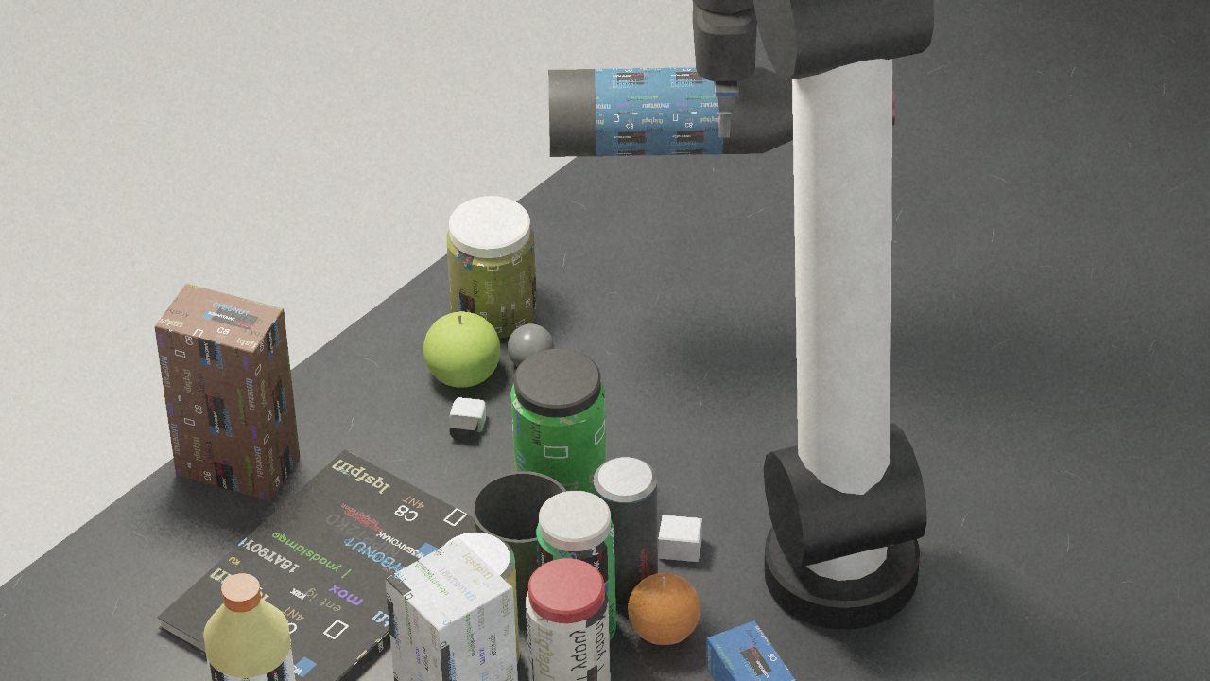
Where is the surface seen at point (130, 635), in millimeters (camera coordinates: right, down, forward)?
(-402, 250, 2858)

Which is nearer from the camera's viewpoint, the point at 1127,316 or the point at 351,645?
the point at 351,645

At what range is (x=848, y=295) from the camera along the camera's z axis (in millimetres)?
2656

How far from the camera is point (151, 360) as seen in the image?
4.05 meters

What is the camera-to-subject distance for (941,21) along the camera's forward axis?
11.381 feet

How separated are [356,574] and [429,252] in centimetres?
134.4

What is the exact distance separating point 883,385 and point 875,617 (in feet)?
0.74

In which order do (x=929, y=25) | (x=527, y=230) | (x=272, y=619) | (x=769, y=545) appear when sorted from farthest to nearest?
(x=527, y=230) → (x=769, y=545) → (x=272, y=619) → (x=929, y=25)

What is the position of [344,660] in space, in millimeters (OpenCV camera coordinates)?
(-217, 267, 2813)

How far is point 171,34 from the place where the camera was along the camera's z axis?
4.53 meters

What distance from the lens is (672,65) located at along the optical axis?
4462 mm

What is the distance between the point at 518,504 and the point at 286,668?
28.8cm

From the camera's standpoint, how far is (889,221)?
2640mm

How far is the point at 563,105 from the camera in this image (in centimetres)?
290.2

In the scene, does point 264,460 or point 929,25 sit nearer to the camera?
point 929,25

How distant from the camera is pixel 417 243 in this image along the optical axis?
4.21 m

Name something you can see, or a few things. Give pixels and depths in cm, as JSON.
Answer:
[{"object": "box", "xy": [228, 391], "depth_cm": 289.6}, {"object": "bottle", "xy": [665, 113], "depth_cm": 290.4}]

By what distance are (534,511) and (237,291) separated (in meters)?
1.32
